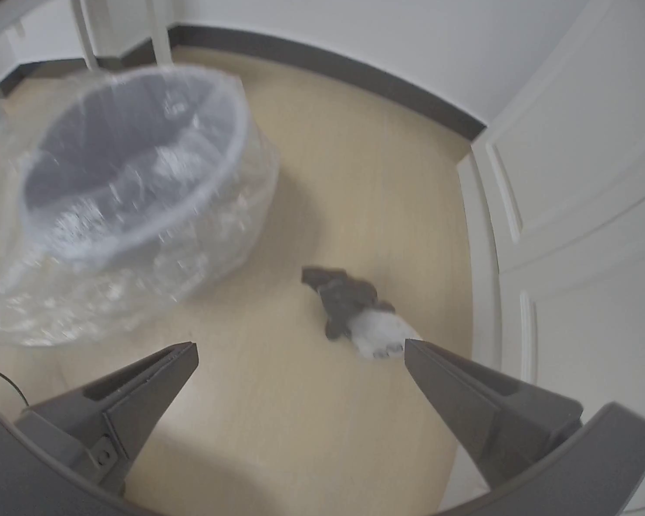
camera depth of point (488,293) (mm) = 433
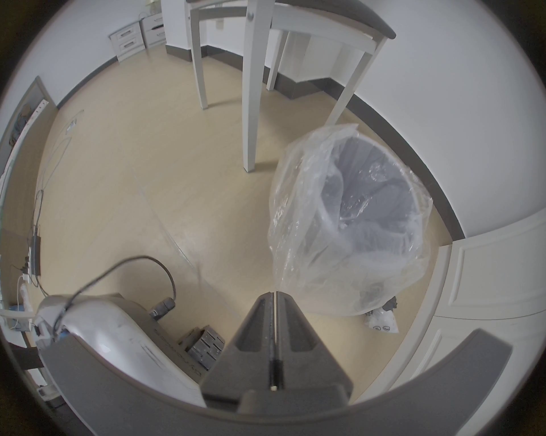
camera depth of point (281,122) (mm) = 517
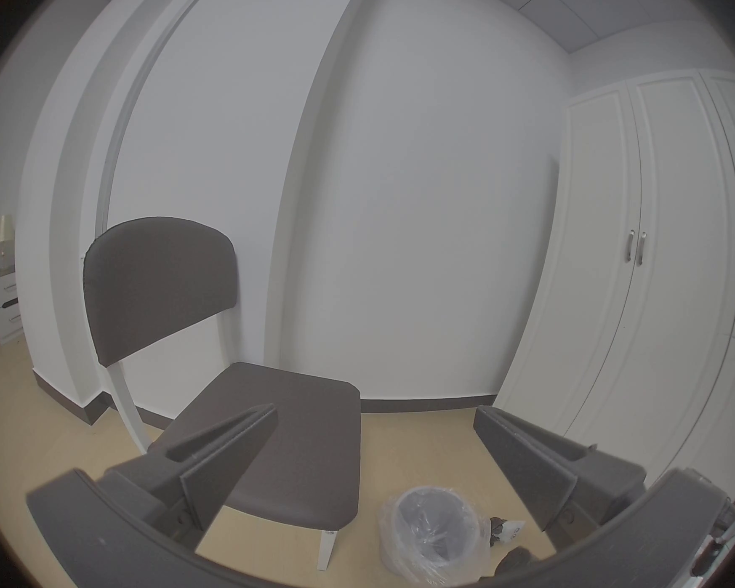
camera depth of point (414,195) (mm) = 845
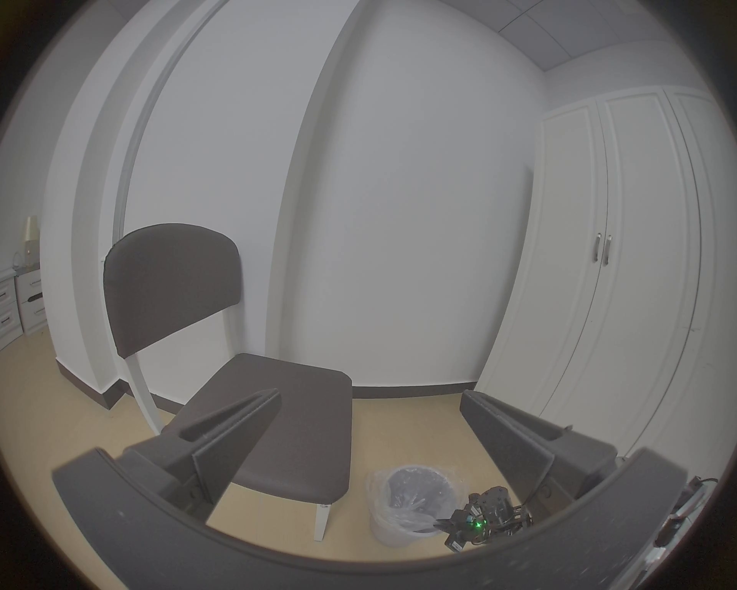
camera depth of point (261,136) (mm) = 433
